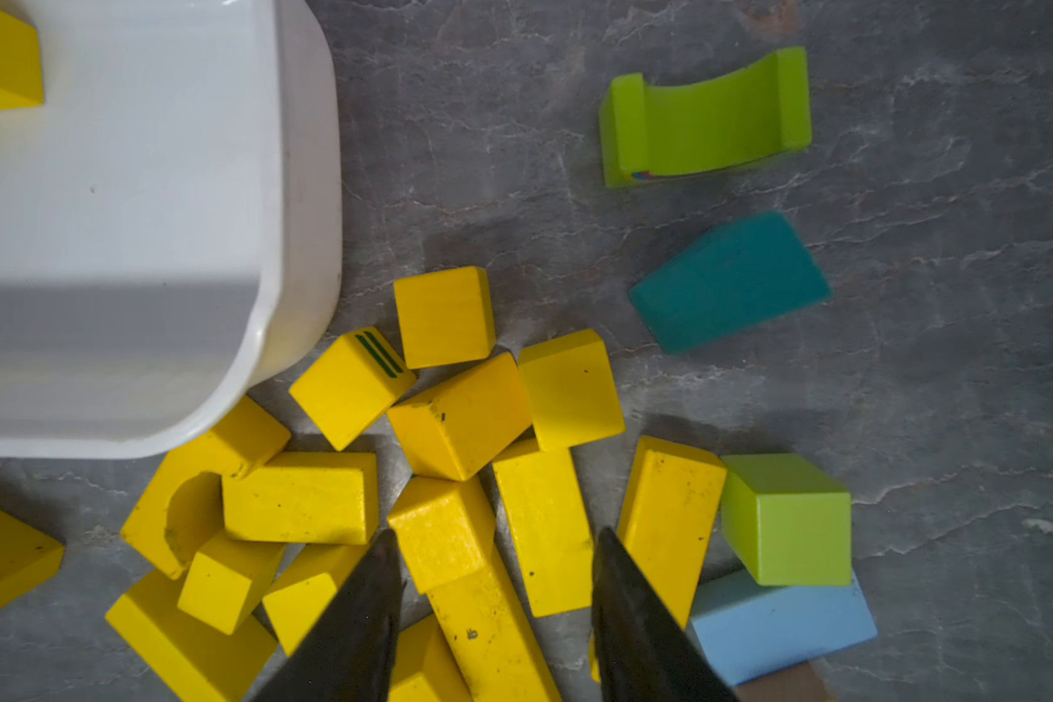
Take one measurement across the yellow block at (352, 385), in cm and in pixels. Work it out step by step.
True size ≈ 2.9 cm
Endpoints: (322, 353), (381, 415)
Size in the image = √((381 − 322)² + (415 − 353)²) = 86 px
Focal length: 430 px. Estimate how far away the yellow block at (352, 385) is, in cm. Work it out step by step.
Distance = focal length × true size / size in the image = 430 × 2.9 / 86 = 14.5 cm
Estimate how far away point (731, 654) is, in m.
0.160
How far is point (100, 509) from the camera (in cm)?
19.7
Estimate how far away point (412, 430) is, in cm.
16.4
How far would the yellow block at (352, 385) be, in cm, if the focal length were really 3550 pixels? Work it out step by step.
Distance = focal length × true size / size in the image = 3550 × 2.9 / 86 = 119.7 cm
